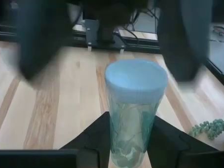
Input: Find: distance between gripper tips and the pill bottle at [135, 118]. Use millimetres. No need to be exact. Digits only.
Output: 31
